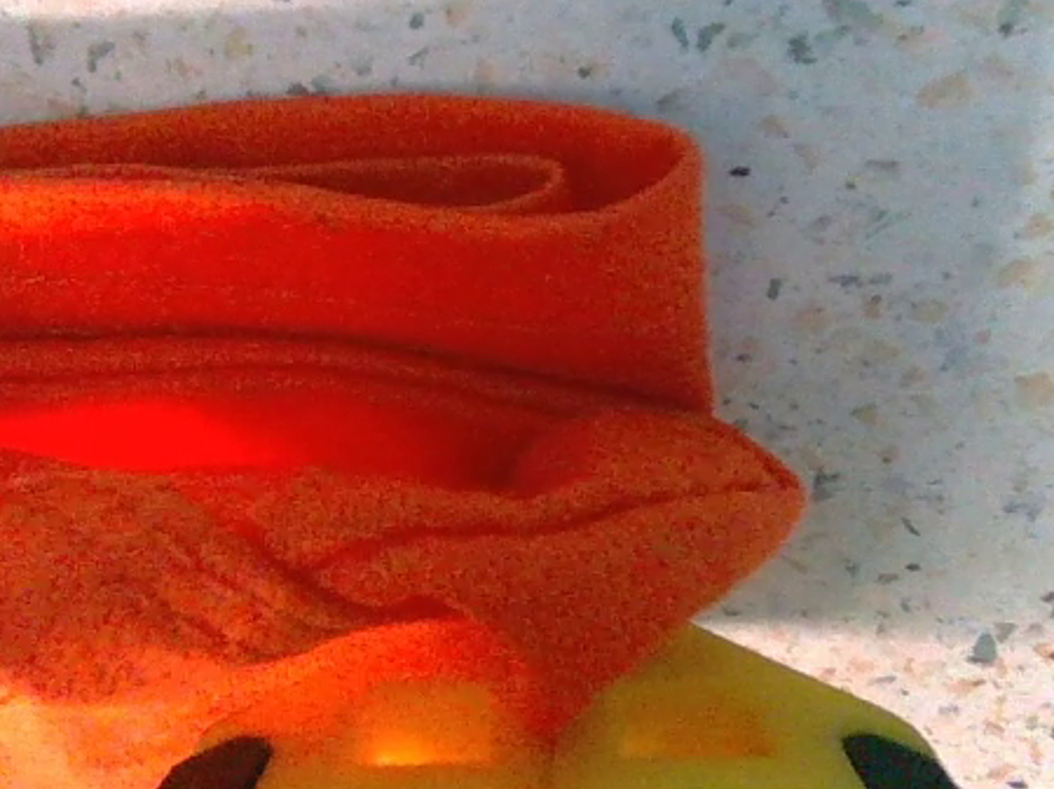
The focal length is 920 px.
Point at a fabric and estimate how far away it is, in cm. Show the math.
Pixel: (186, 403)
Opposite edges: (238, 104), (300, 717)
Apparent size = √((300 − 238)² + (717 − 104)²) = 616 px
Real size ≈ 5.0 cm
Distance from the camera = focal length × real size / apparent size = 920 × 5.0 / 616 = 7.5 cm
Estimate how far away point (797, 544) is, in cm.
8.9
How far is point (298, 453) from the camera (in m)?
0.081
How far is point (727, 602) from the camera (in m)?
0.094
